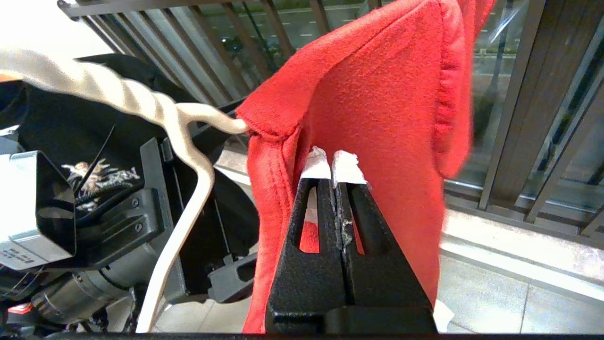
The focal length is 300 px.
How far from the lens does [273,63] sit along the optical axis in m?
0.856

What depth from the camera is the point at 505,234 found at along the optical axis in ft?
3.194

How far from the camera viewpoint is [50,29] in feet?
3.624

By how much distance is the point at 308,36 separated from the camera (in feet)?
2.357

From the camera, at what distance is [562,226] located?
2.931 ft
